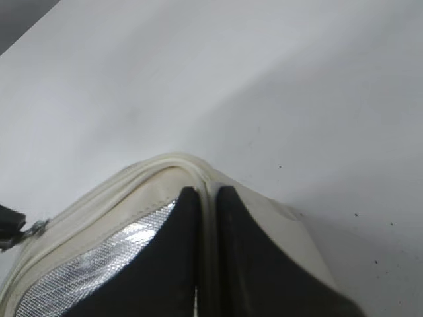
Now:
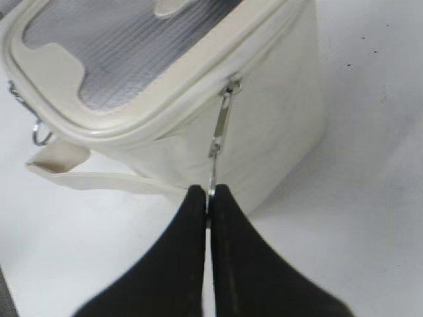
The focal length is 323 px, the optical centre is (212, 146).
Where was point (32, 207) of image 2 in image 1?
out of view
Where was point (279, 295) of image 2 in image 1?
on the gripper
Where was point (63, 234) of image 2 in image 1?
out of view
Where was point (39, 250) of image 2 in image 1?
out of view
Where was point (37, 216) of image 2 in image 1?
out of view
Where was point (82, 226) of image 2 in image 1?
out of view
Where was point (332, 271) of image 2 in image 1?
out of view
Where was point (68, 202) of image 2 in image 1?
out of view
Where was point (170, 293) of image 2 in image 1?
on the gripper
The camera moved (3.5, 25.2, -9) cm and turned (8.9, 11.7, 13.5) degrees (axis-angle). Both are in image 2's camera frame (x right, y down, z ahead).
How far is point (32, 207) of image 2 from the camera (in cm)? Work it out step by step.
In image 1: out of view, so can't triangulate
Depth: about 28.1 cm
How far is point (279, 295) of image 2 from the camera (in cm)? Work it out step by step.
In image 1: it moves with the camera, so can't triangulate
Depth: about 6.0 cm
